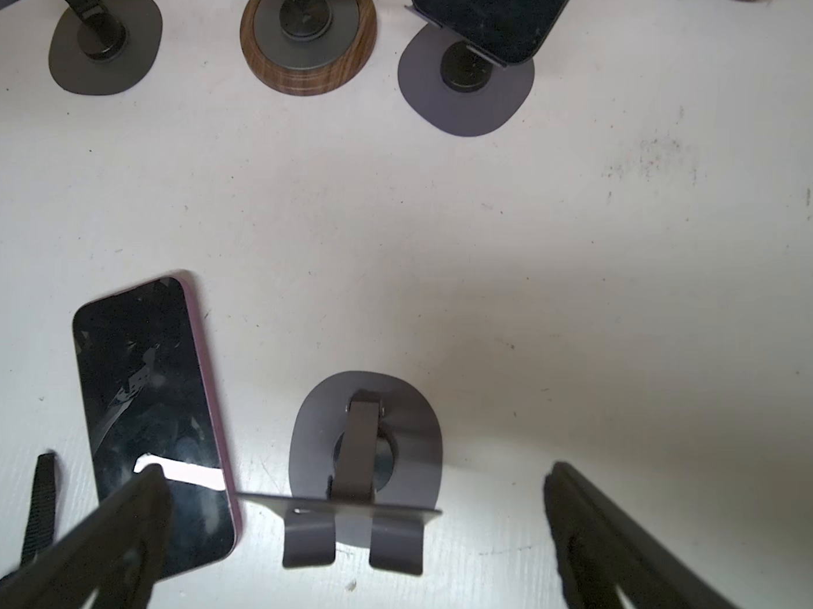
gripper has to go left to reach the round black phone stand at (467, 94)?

no

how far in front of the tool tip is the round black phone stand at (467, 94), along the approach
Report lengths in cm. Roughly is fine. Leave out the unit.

22

